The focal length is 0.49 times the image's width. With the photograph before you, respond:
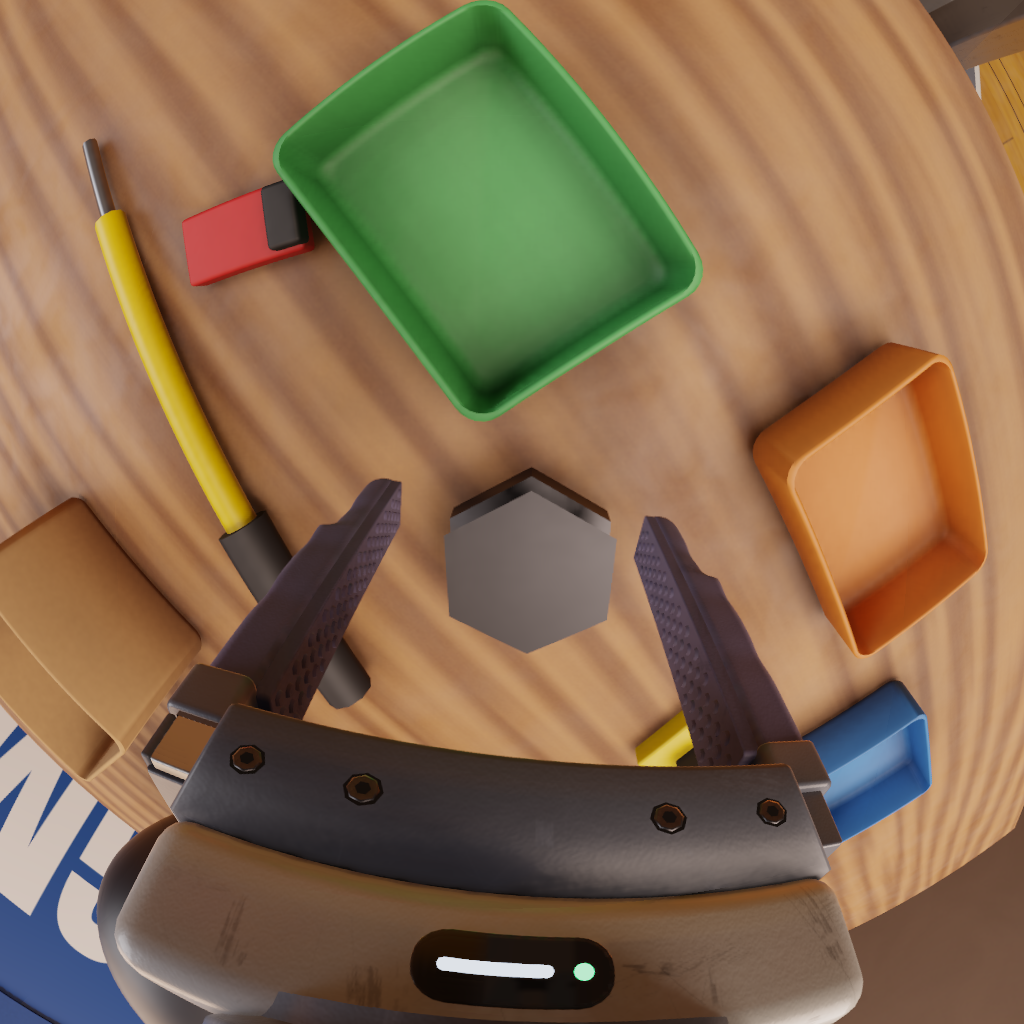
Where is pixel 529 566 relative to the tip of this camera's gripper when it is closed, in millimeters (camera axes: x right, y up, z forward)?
(4, -18, 22)

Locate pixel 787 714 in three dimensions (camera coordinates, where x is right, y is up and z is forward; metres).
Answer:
(0.054, -0.040, 0.083)

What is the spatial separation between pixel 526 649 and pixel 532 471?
0.074 metres

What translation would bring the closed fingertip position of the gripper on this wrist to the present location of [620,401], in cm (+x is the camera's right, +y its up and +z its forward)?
(3.9, 4.5, 2.1)

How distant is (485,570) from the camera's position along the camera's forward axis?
0.629 ft

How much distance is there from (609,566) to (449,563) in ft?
0.200

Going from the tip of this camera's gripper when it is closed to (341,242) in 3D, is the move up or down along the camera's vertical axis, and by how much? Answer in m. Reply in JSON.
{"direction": "up", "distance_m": 0.085}

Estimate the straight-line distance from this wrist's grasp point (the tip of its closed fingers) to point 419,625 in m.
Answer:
0.098

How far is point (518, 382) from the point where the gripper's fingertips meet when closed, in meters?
0.048

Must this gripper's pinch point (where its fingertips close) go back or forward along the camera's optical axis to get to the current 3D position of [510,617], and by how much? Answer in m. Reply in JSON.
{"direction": "forward", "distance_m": 0.032}

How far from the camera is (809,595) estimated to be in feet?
0.731

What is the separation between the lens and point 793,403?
0.185 m

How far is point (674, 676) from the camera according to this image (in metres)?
0.114

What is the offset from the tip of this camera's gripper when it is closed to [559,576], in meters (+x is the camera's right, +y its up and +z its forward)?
(0.015, -0.022, 0.023)

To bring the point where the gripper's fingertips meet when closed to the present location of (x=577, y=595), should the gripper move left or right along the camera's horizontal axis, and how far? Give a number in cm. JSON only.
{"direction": "right", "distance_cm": 2.3}

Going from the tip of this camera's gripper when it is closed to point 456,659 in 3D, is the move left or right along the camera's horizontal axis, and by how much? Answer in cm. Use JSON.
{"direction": "left", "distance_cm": 3.1}

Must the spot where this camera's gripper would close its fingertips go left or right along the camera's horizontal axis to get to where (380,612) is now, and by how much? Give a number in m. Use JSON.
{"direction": "left", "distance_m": 0.066}

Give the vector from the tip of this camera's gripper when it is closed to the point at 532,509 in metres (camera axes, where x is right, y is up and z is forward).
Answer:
(0.004, 0.004, 0.012)

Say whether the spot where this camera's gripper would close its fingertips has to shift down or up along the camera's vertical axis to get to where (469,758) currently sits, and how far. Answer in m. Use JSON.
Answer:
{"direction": "down", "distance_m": 0.028}
